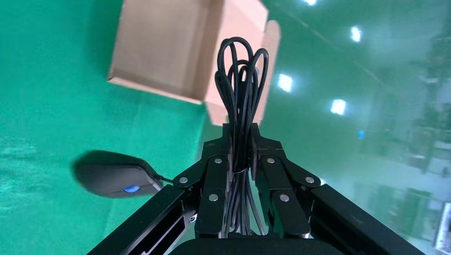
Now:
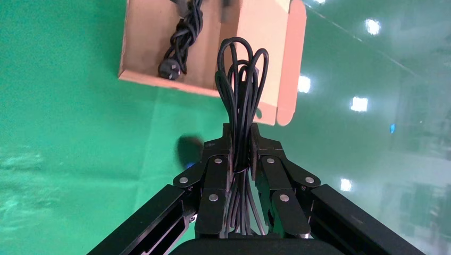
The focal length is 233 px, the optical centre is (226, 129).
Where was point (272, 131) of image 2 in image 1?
hidden
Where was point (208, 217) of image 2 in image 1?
on the gripper
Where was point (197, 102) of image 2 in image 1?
[178, 105]
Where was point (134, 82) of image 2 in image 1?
[122, 84]
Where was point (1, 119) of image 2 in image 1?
[1, 114]
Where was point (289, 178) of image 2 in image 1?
on the gripper
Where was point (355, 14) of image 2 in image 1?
[334, 27]
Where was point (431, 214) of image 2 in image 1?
[389, 214]
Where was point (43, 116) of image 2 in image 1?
[38, 112]
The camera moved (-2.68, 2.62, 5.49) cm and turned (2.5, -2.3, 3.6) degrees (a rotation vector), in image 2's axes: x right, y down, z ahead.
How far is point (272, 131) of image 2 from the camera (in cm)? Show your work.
Same point in image 1: hidden, so can't triangulate
Depth ~ 54.6 cm
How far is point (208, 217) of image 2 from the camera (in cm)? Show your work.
Same point in image 1: it moves with the camera, so can't triangulate
Depth ~ 7.9 cm
